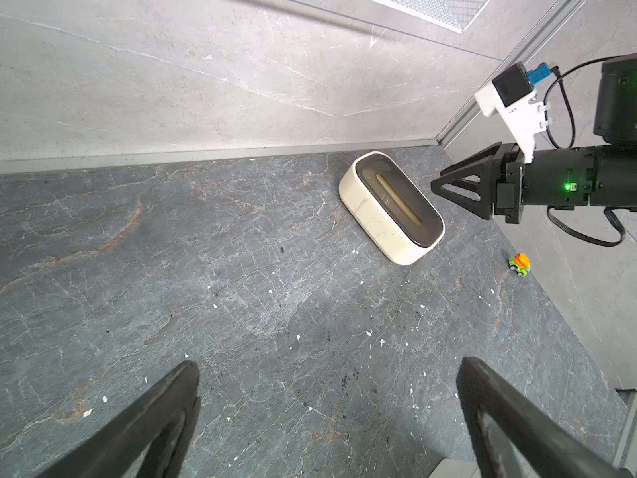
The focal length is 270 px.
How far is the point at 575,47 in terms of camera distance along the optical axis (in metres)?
0.534

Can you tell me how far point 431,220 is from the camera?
479mm

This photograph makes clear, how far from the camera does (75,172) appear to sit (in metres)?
0.356

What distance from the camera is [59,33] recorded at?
26.8cm

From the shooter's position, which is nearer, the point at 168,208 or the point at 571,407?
the point at 168,208

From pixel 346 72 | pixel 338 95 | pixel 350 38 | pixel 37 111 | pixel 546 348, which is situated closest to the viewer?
pixel 37 111

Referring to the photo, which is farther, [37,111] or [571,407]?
[571,407]

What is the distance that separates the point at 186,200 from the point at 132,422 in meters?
0.368

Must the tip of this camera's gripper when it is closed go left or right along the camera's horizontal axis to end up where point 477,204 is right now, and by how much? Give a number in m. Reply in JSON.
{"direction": "right", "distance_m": 0.184}

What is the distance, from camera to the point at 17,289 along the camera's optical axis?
0.937ft

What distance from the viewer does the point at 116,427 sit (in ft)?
0.223

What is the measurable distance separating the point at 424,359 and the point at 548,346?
34.0 centimetres

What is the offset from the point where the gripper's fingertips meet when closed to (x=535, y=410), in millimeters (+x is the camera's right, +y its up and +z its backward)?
(52, 5, 28)

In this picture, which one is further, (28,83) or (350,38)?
(350,38)

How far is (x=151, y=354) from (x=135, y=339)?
2.3 cm

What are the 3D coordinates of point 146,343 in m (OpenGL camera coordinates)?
(-0.185, -0.106, -0.303)

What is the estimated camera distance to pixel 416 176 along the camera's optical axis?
0.649 meters

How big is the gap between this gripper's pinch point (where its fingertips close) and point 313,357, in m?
0.282

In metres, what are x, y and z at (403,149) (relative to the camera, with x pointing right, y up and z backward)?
(0.224, 0.221, -0.682)

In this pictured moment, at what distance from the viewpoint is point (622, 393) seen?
599 mm

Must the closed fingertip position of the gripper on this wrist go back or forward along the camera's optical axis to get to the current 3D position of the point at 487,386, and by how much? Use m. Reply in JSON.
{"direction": "back", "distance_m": 0.017}

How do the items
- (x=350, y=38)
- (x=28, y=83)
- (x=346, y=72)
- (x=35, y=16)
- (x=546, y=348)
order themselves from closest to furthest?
(x=35, y=16)
(x=28, y=83)
(x=350, y=38)
(x=346, y=72)
(x=546, y=348)

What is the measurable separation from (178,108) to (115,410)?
0.346 meters

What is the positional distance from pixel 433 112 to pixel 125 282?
0.734 m

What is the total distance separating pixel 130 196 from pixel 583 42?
0.889 m

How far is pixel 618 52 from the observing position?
0.485 metres

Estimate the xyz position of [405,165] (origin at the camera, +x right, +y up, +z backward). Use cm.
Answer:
(22.0, 17.4, -65.4)
